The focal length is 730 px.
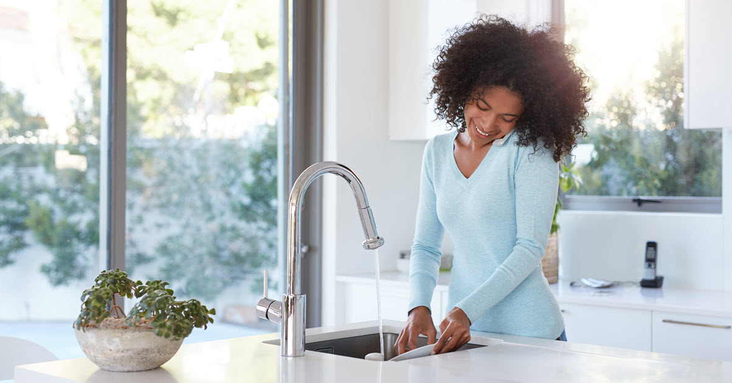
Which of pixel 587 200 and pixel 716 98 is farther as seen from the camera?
pixel 587 200

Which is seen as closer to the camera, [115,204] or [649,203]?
[115,204]

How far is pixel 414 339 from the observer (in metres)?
1.62

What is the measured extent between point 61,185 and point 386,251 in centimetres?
148

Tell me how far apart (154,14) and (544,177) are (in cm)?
174

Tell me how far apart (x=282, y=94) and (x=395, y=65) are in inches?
21.7

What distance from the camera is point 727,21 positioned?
2455 millimetres

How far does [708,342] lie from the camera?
227 centimetres

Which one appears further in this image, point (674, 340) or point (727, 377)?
point (674, 340)

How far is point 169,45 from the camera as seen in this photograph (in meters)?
2.79

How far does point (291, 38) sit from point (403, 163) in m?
0.79

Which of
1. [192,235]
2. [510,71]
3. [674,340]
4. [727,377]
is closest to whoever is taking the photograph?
[727,377]

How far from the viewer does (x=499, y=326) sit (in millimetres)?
1712

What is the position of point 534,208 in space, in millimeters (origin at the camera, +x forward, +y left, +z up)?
(1618, -376, -37)

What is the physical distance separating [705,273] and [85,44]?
2.46m

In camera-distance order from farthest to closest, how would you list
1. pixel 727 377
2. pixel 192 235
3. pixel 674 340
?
pixel 192 235
pixel 674 340
pixel 727 377

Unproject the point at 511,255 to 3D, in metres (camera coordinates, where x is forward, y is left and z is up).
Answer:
(1.60, -0.32, -0.14)

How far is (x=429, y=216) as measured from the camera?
6.07 ft

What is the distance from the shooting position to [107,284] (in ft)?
3.99

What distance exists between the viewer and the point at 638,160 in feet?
10.3

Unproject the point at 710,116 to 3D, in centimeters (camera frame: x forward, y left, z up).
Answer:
(248, -118, 26)

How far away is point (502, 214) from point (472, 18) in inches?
63.6

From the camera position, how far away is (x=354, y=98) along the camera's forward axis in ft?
10.6
